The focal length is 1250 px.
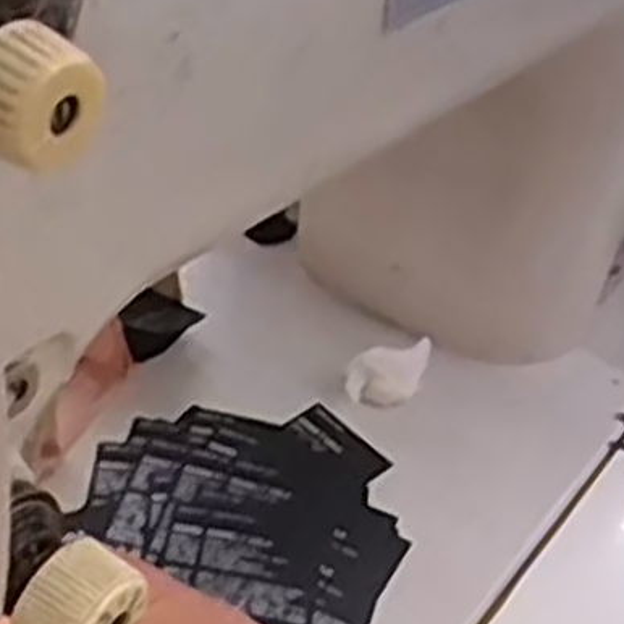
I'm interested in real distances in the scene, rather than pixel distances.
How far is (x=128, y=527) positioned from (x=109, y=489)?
0.056 feet

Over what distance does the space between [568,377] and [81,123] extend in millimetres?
317

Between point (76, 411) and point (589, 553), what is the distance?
0.163 metres

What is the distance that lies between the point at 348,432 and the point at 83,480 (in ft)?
0.277

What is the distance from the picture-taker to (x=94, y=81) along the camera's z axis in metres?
0.138

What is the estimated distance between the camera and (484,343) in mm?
436

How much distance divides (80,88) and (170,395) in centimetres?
27.1

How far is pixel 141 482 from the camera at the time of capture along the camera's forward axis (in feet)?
1.205

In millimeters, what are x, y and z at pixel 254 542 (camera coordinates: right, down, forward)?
(-16, 65, 354)

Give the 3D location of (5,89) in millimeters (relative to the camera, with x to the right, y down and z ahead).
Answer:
(-31, -23, 132)

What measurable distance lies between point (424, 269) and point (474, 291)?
0.062 ft

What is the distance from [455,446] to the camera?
413 mm

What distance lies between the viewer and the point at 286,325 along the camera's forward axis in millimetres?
436

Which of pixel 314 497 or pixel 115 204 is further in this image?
pixel 314 497

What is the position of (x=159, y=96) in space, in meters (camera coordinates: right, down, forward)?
(-0.022, -0.031, 0.183)

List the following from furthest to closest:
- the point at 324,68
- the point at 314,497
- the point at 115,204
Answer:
the point at 314,497 → the point at 324,68 → the point at 115,204

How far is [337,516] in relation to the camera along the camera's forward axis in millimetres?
366

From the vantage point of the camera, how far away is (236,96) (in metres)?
0.198

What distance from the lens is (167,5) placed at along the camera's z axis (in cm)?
18.1

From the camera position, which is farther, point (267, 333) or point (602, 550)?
point (267, 333)

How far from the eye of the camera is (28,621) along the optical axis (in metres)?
0.183

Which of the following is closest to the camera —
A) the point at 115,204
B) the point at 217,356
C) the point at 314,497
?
the point at 115,204

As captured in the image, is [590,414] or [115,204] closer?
[115,204]
